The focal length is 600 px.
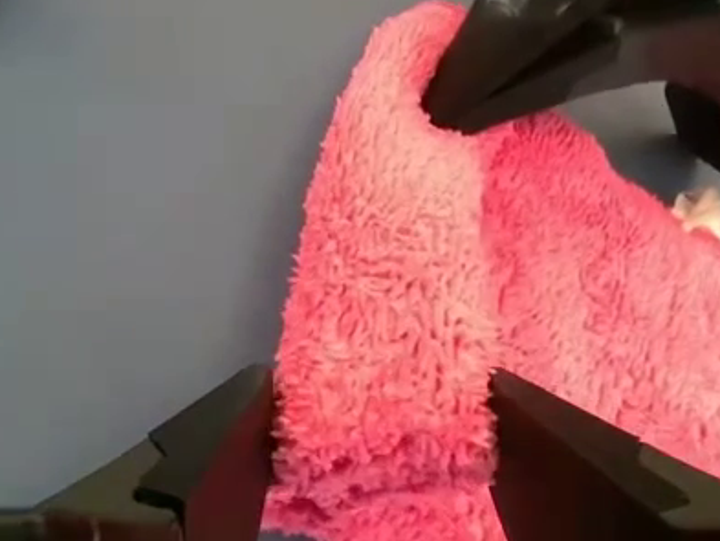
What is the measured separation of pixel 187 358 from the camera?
0.132 m

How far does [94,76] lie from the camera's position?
0.502 ft

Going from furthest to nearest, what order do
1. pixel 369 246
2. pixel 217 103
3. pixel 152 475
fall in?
pixel 217 103
pixel 369 246
pixel 152 475

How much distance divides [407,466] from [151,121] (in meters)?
0.112

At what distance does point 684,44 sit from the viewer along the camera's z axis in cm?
16.4

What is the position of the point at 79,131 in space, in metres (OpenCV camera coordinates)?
(-0.071, -0.035, 0.144)

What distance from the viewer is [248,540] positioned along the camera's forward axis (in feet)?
0.275

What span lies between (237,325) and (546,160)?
0.112 metres

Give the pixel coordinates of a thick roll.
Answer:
(385,305)

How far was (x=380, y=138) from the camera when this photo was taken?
0.462ft

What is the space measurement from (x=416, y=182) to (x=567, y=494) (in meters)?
0.077

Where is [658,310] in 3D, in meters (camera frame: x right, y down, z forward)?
(0.088, 0.012, 0.183)

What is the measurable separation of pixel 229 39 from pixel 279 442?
0.433 ft

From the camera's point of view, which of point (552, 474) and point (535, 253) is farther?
point (535, 253)

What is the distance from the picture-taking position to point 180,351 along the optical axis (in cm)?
13.2

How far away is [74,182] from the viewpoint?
0.452 feet

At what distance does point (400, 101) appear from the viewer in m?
0.153
